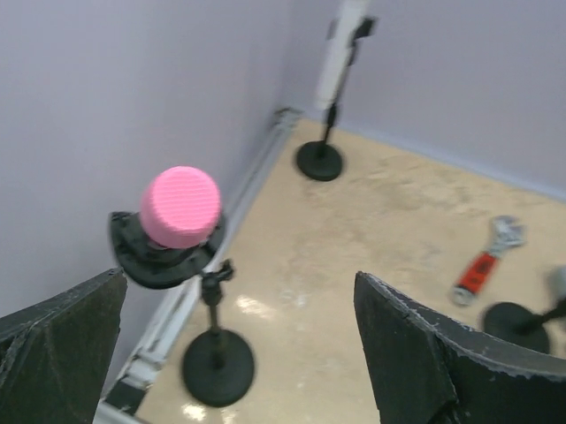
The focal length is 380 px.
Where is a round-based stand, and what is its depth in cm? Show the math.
Position in the image: (217, 384)
Endpoints: (182, 368), (255, 368)
Size in the image = 255 − 182 = 73 px
Real size ≈ 10.4 cm
Distance from the camera = focal length × real size / size in the image = 380 × 10.4 / 73 = 54.1 cm
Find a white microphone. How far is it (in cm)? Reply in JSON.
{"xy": [325, 94], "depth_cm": 63.1}
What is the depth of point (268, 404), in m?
0.54
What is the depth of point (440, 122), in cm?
82.1
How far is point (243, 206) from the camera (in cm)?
74.8
